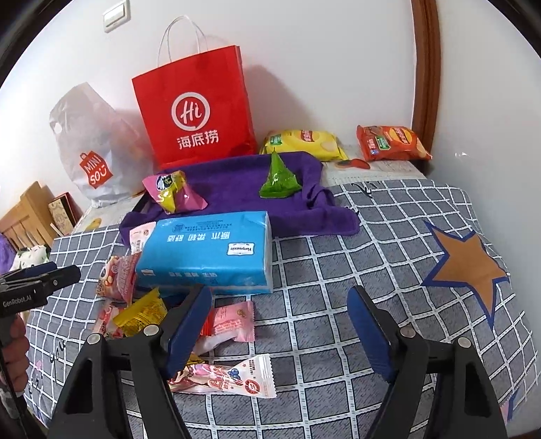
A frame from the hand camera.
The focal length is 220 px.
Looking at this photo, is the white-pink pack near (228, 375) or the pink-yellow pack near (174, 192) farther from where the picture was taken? pink-yellow pack
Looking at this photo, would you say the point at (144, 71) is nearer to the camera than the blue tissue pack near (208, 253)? No
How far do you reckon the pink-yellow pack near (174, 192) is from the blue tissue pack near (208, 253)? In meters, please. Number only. 0.180
